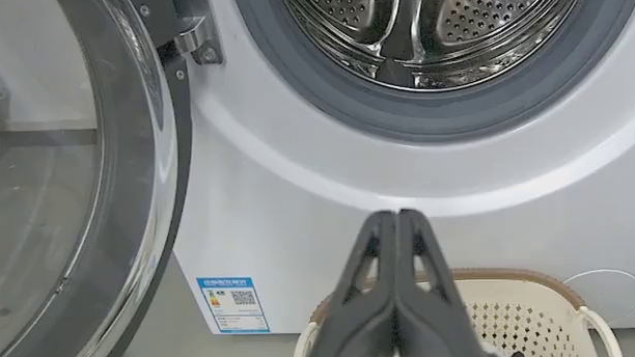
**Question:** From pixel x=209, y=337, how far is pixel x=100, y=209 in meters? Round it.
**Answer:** It comes to 0.42 m.

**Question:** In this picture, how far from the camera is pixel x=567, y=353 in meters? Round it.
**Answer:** The camera is 0.51 m from pixel x=567, y=353.

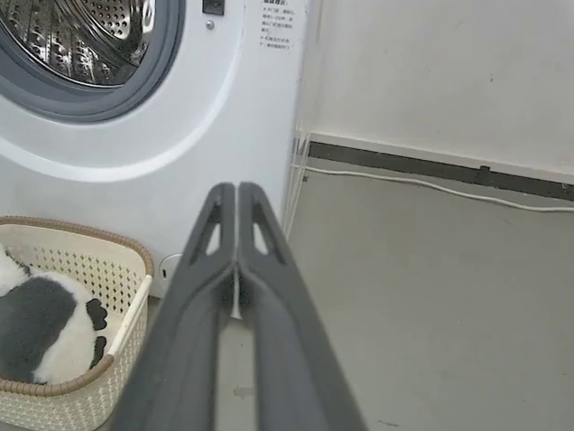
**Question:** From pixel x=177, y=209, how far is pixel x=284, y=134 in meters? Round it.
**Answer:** It comes to 0.18 m.

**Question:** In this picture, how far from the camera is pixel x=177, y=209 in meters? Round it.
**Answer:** The camera is 0.56 m from pixel x=177, y=209.

